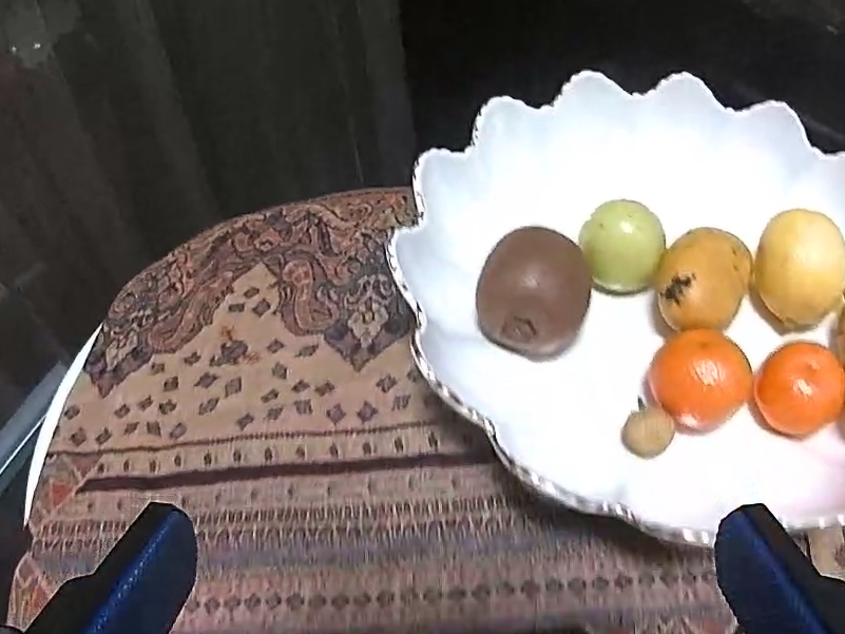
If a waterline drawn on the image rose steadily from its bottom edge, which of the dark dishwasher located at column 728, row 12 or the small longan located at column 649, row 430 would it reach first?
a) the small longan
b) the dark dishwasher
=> a
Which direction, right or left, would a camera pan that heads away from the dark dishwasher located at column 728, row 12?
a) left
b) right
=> a
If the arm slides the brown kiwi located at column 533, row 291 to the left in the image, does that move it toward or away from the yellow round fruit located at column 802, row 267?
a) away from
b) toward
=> a
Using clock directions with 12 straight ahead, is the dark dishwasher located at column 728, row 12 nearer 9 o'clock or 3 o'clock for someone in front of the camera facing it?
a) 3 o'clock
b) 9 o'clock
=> b
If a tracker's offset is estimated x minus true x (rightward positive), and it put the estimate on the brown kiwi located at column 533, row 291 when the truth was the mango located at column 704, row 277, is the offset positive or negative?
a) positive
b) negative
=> b
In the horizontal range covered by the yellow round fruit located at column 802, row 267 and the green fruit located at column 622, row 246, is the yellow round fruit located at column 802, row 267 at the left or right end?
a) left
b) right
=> b
